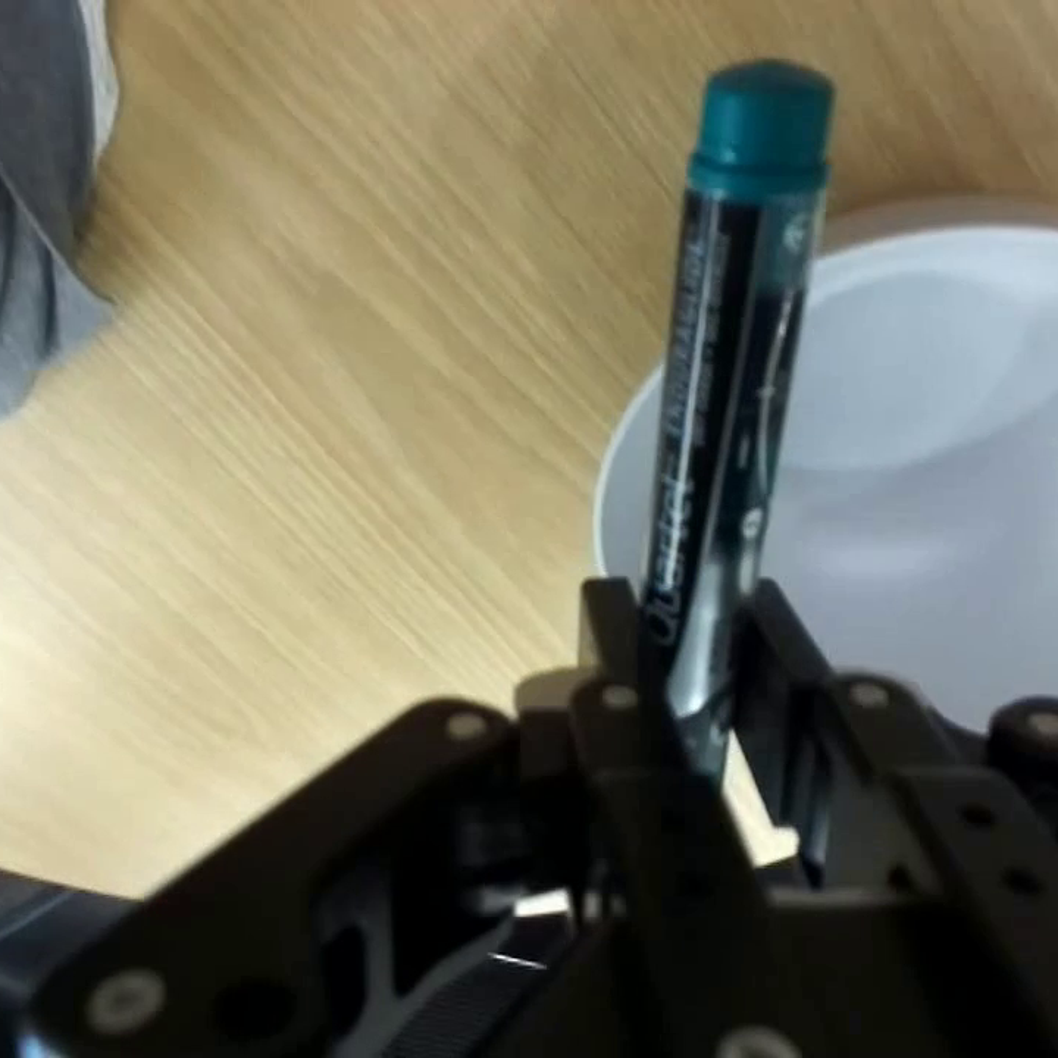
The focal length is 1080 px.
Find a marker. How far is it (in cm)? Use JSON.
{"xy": [739, 338], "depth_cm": 12.6}
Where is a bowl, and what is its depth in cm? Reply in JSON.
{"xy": [1019, 500], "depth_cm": 32.9}
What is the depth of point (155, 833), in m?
0.549
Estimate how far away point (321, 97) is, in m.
0.294
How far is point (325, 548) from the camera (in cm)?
40.1
